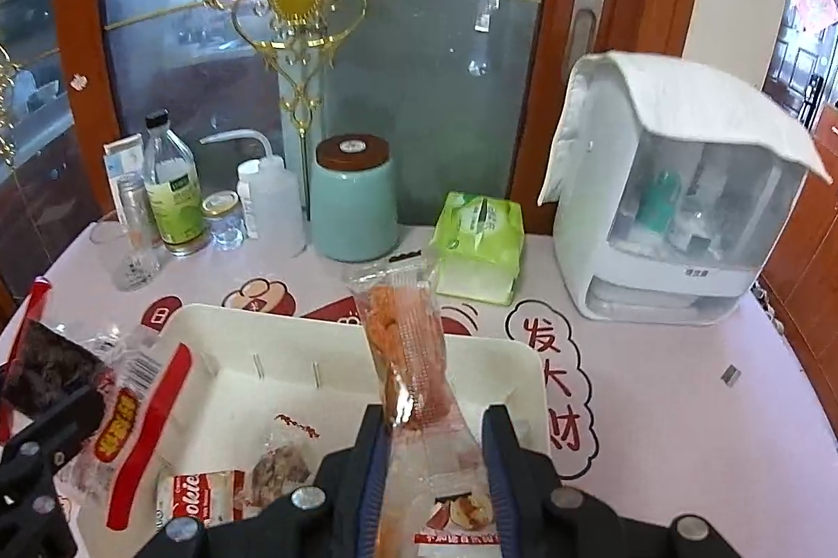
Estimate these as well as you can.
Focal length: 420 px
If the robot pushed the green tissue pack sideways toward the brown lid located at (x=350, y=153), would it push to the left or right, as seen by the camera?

Left.

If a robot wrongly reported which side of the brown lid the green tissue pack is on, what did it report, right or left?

Left.

